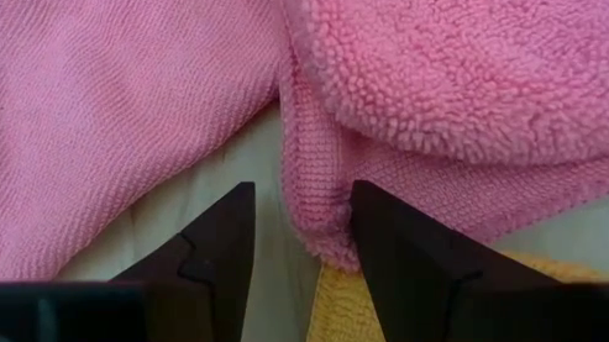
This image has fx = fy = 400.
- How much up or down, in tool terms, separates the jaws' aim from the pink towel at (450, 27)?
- up by 0.043 m
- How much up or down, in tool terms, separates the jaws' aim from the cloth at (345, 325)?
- down by 0.023 m
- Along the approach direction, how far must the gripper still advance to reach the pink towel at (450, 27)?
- 0.013 m
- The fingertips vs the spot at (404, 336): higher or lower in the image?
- higher
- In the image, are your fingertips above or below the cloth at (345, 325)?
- above
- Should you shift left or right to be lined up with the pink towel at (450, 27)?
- right
